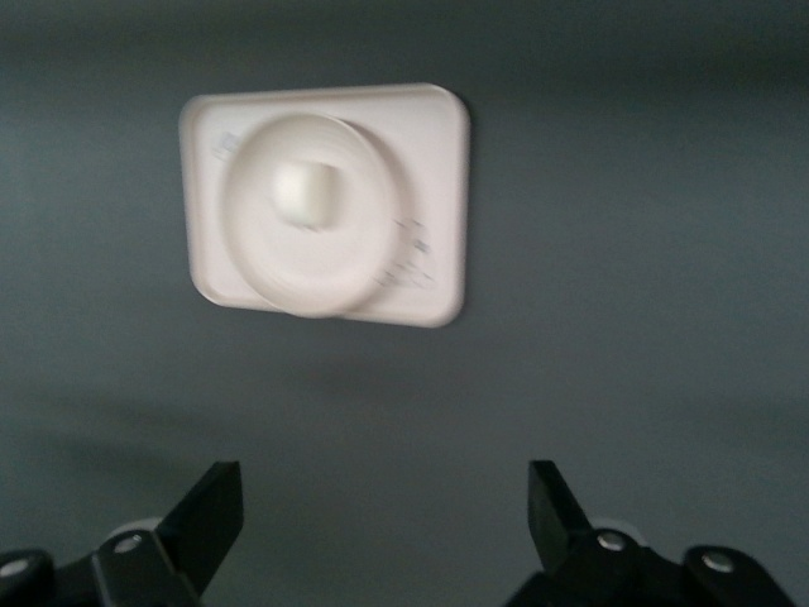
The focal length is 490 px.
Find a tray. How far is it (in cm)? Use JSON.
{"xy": [436, 139], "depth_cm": 44.1}
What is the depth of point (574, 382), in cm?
45.2
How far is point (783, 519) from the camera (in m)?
0.42
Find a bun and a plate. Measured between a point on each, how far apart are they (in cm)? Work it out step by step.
Bun: at (304, 192), depth ≈ 47.5 cm
Plate: at (253, 242), depth ≈ 52.1 cm
Difference in the image plane ≈ 7.6 cm
Depth difference = 52.1 - 47.5 = 4.6 cm
Straight-line distance = √(difference in the image plane² + depth difference²) = √(7.6² + 4.6²) = 8.9 cm
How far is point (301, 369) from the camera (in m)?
0.54
